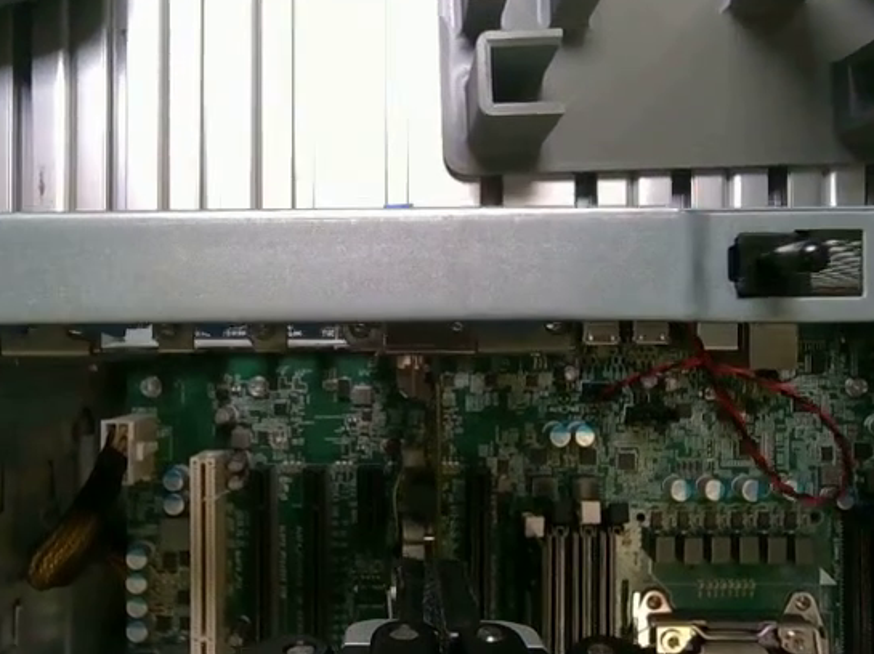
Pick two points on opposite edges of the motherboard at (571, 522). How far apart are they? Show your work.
Actual size ~ 27.7 cm
Edges: (129, 522), (850, 522)
Apparent size = 850 - 129 = 721 px
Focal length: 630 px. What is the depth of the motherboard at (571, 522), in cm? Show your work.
Distance from the camera = focal length * actual size / apparent size = 630 * 27.7 / 721 = 24.2 cm
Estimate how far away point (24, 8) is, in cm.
26.5
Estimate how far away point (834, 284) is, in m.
0.092
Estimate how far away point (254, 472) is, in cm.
23.7
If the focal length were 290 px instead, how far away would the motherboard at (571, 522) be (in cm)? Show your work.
Distance from the camera = focal length * actual size / apparent size = 290 * 27.7 / 721 = 11.1 cm
